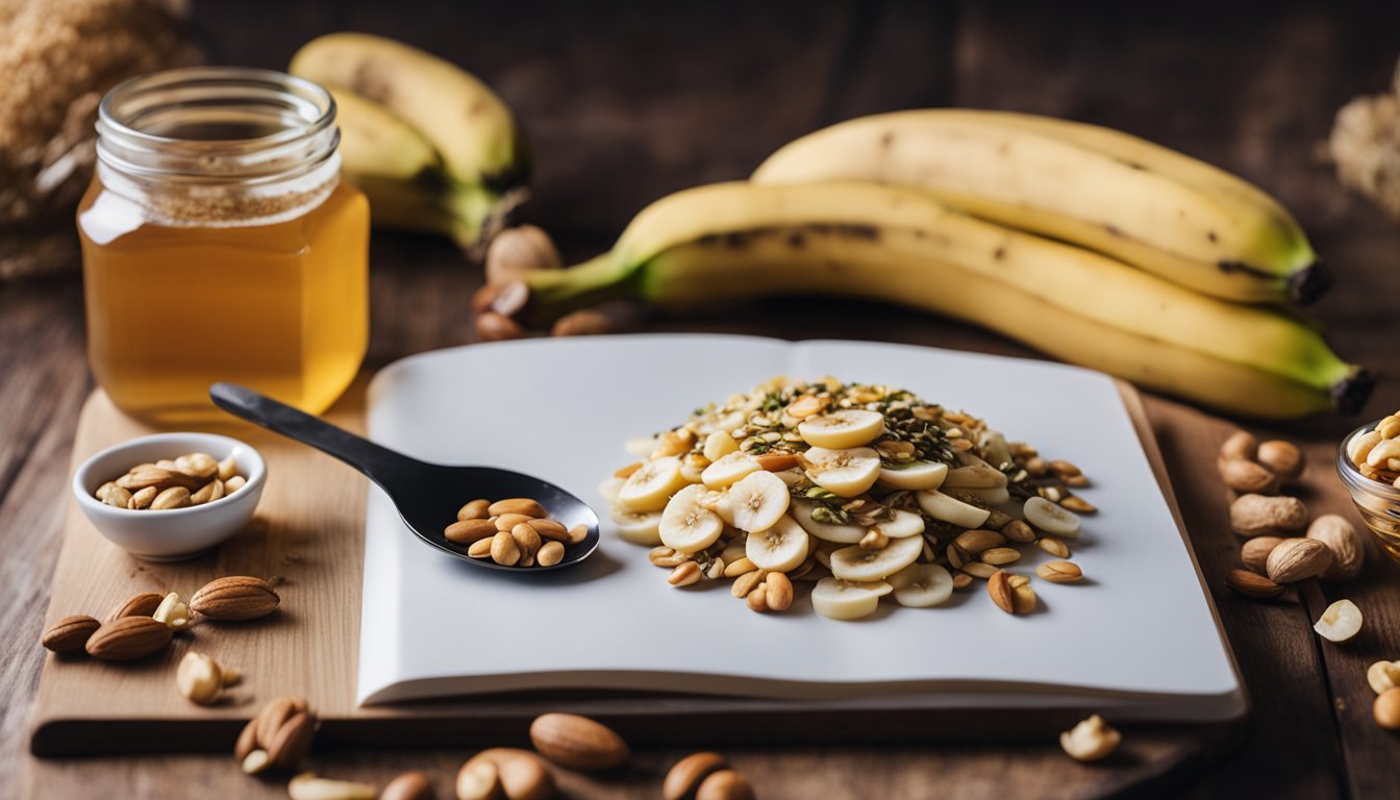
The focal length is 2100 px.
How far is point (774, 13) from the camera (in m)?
0.996
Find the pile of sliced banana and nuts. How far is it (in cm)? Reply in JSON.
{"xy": [845, 500], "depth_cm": 61.8}
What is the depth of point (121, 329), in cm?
68.7
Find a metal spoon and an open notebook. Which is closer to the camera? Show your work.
Metal spoon: pixel (416, 476), depth ~ 65.4 cm
Open notebook: pixel (708, 629), depth ~ 58.9 cm
Depths: 58.9 < 65.4
Answer: open notebook
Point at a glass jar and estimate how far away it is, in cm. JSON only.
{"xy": [223, 244], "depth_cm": 68.0}
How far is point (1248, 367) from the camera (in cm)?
73.0
